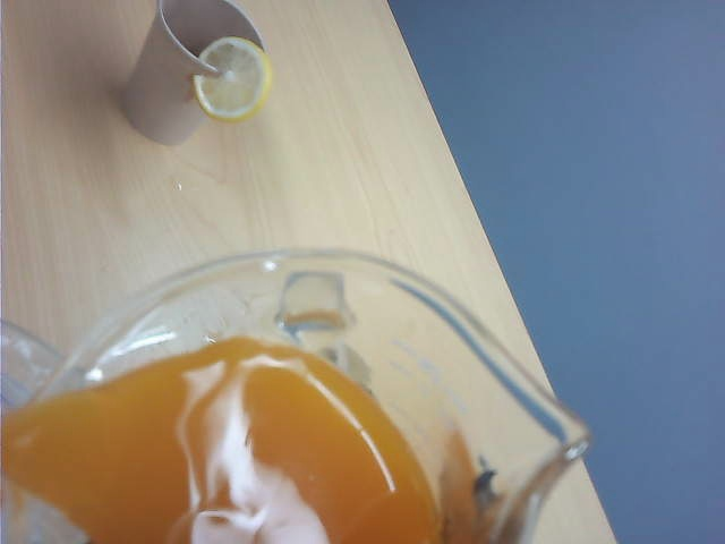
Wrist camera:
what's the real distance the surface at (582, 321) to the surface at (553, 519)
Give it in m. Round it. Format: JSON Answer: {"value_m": 0.22}
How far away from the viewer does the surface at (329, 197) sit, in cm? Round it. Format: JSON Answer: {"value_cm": 49}
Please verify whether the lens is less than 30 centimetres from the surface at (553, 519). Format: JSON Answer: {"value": false}
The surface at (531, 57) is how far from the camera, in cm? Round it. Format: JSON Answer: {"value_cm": 62}
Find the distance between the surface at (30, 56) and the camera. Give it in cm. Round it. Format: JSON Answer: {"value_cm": 34}
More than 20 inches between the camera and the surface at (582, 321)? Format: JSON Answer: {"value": true}
